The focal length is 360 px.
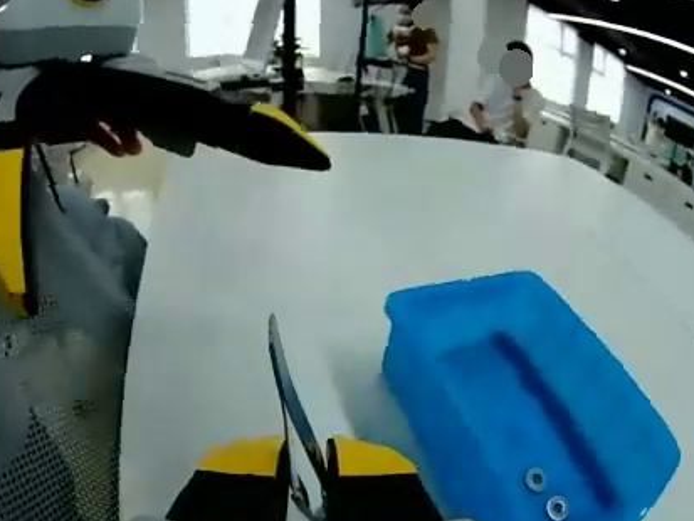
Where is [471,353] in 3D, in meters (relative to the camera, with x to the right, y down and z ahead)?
(0.085, 0.062, 0.224)

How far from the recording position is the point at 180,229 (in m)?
0.319

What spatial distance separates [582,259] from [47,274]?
0.524 meters

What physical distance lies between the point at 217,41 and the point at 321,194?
4027mm

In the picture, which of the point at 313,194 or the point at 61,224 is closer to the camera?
the point at 61,224

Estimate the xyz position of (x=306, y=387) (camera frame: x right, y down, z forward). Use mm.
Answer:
(-22, 72, 192)

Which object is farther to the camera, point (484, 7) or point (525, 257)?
point (484, 7)

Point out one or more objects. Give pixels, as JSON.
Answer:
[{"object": "tweezers", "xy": [286, 392]}]

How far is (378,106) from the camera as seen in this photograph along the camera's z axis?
213.3cm

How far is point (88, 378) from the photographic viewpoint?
159mm

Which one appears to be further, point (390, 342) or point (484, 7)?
point (484, 7)

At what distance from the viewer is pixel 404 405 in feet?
0.604

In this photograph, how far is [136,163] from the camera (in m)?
2.536

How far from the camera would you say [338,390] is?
19.3 centimetres

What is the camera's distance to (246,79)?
2.035 feet

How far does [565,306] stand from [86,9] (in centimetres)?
31.4

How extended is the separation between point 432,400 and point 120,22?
0.799ft

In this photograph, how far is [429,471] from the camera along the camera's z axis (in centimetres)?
15.5
